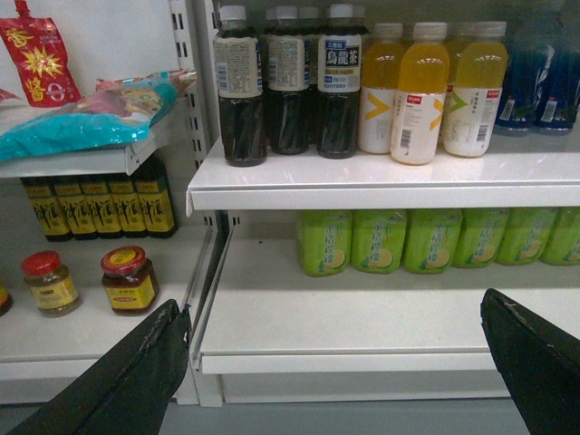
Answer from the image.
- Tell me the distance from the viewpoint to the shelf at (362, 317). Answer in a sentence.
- The distance between the lens and the shelf at (362, 317) is 63.3 cm.
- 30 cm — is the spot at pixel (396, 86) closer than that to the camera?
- no
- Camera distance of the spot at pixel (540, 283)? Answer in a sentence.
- Looking through the camera, the spot at pixel (540, 283) is about 69.9 cm away.
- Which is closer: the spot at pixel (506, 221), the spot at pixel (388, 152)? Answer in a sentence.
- The nearer to the camera, of the spot at pixel (506, 221) and the spot at pixel (388, 152), is the spot at pixel (388, 152).
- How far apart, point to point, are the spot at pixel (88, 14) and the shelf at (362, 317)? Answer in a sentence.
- The distance separating the spot at pixel (88, 14) and the shelf at (362, 317) is roughly 74.4 cm.
